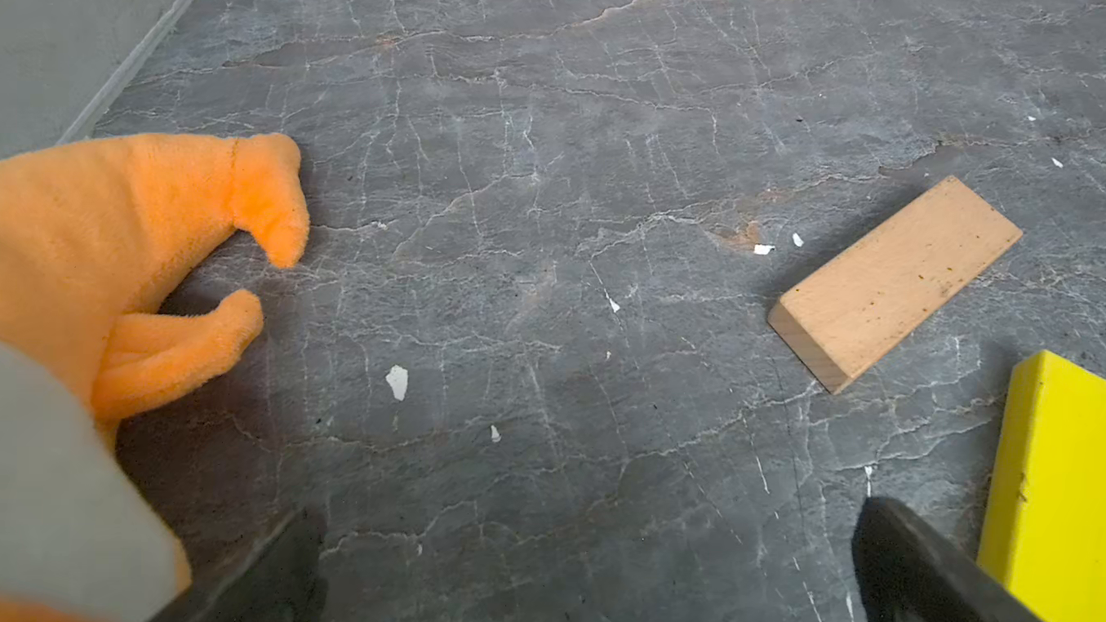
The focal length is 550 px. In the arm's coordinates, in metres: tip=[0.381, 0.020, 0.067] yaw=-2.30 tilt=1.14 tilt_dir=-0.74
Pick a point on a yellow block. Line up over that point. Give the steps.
Yellow block: at (1062, 548)
Where the gripper would land: (582, 591)
Offset right in the image ≈ 0.116 m
Offset up in the image ≈ 0.008 m
Image right, in the arm's axes = (cos(yaw), sin(yaw)) = (cos(-2.30), sin(-2.30)) = (-0.666, -0.746)
Image up, in the arm's axes = (-sin(yaw), cos(yaw)) = (0.746, -0.666)
Move = offset right * image right + offset up * image up = 0.116 * (-0.666, -0.746) + 0.008 * (0.746, -0.666) = (-0.071, -0.092) m
Goal = tip + move = (0.381, 0.020) + (-0.071, -0.092) = (0.310, -0.072) m
Length of the move = sqrt((-0.071)^2 + (-0.092)^2) = 0.116 m
Lined up to begin with (within 0.02 m)? 0.116 >= 0.02, so no
